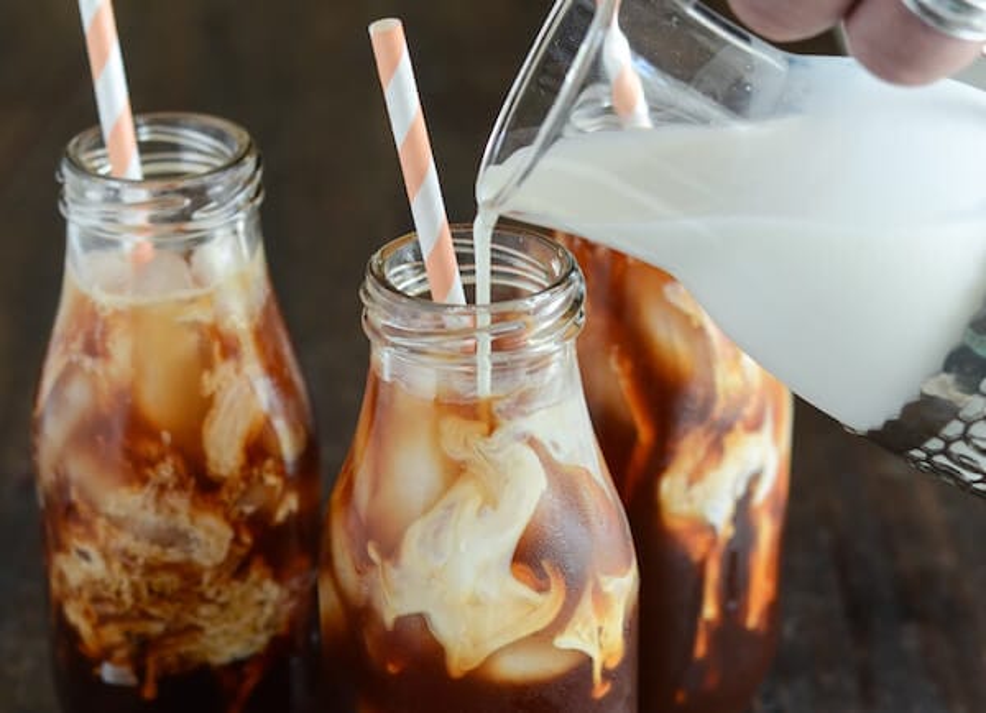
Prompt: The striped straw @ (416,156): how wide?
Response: The width of the striped straw @ (416,156) is 6mm.

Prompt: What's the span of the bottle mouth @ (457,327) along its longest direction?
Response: The longest visible dimension of the bottle mouth @ (457,327) is 43mm.

